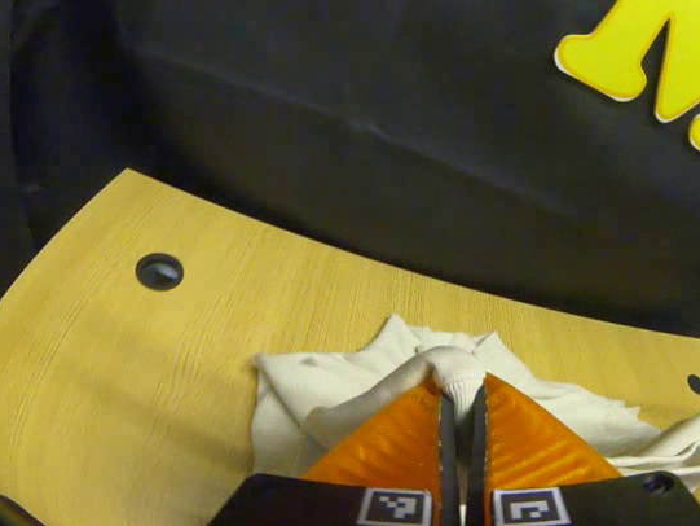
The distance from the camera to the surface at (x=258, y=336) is 43.4 cm.
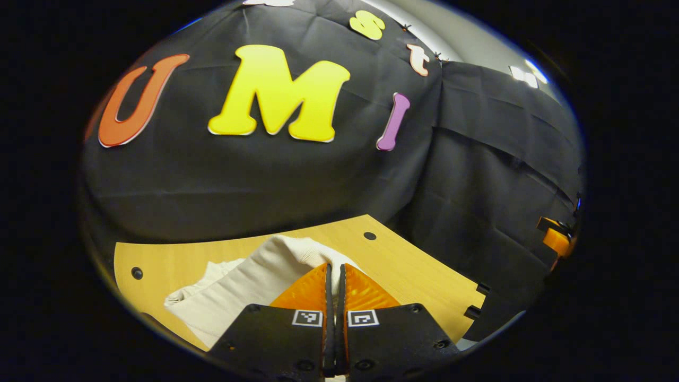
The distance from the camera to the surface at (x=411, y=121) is 72.4 cm.
